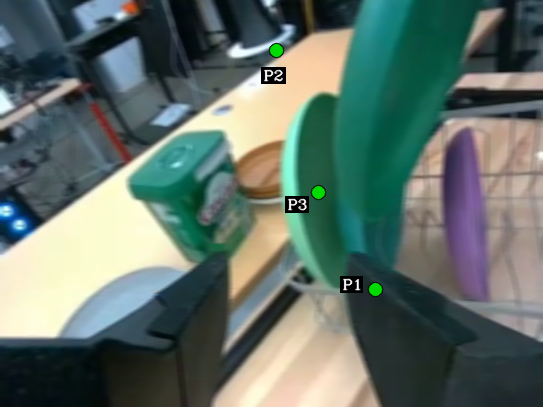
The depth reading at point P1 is 8.6 cm.
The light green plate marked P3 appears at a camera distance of 38.5 cm.
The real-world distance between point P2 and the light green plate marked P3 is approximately 196.2 cm.
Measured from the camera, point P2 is 213.9 cm away.
